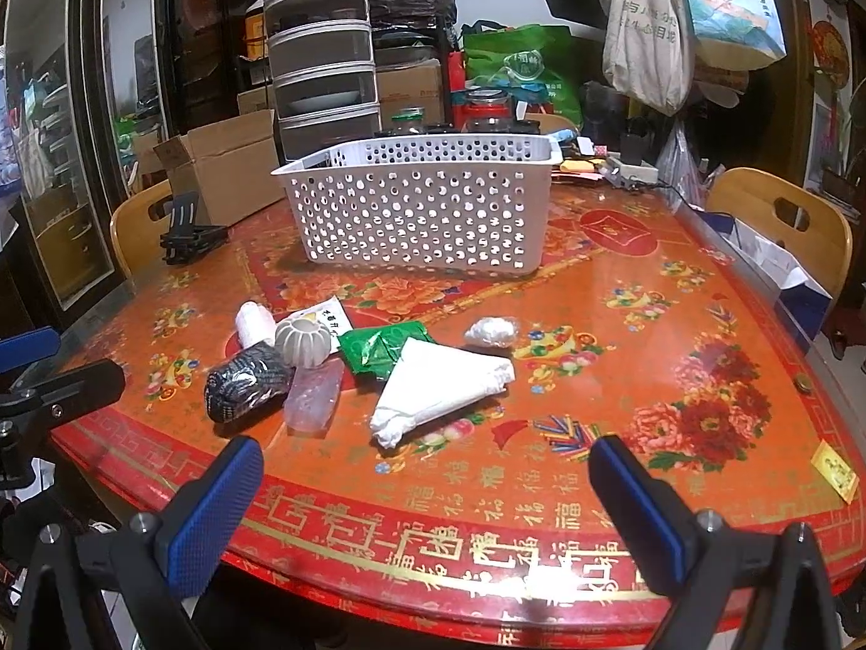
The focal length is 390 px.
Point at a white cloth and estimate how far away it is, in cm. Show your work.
Pixel: (435, 379)
Edge pixels: (410, 338), (449, 412)
Size in pixels = sqrt((449 - 410)**2 + (412 - 338)**2) = 84 px
True size ~ 5.4 cm
Depth = focal length * true size / size in pixels = 390 * 5.4 / 84 = 25.1 cm
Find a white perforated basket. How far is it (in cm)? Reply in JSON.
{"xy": [421, 201], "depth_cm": 34.1}
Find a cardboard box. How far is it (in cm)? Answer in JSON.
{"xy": [226, 161], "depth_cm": 57.7}
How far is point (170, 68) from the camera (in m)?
0.721
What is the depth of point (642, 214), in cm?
52.9
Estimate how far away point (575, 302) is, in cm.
34.1
